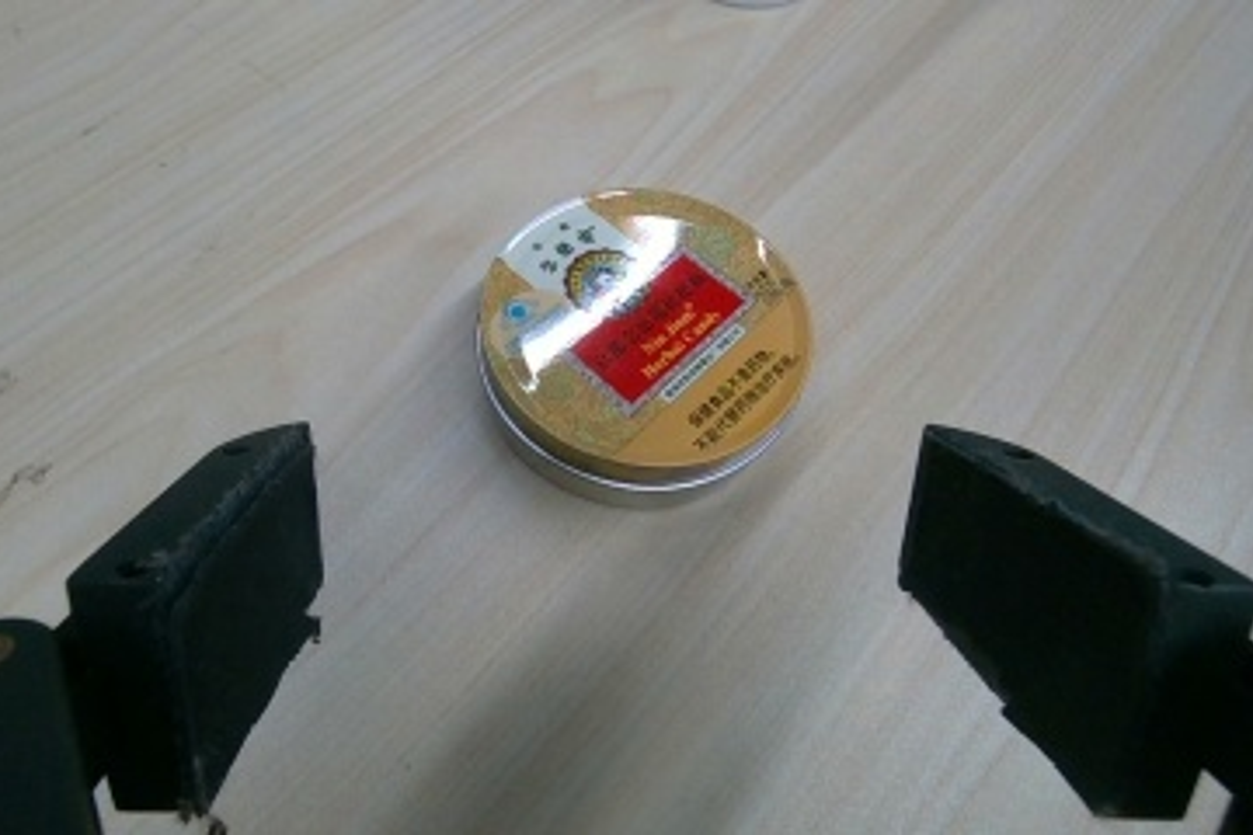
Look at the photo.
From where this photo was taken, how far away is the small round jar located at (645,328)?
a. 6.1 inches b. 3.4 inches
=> a
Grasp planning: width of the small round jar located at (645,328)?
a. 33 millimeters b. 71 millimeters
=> b
